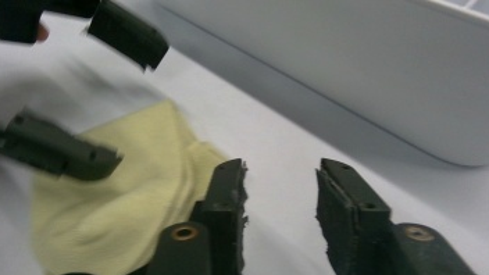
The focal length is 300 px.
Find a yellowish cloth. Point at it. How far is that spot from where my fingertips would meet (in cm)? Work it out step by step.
Where the fingertips would meet: pixel (278, 189), depth ≈ 11.2 cm
Yellowish cloth: pixel (99, 221), depth ≈ 11.4 cm
Forward = object depth - fingertip depth = 11.4 - 11.2 = 0.2 cm
Right of the fingertips ≈ -6.8 cm
Down from the fingertips ≈ 1.2 cm
Distance = √(forward² + right² + down²) = √(0.2² + (-6.8)² + 1.2²) = 6.9 cm
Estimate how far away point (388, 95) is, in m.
0.151
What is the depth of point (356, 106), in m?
0.173
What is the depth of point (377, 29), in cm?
12.9
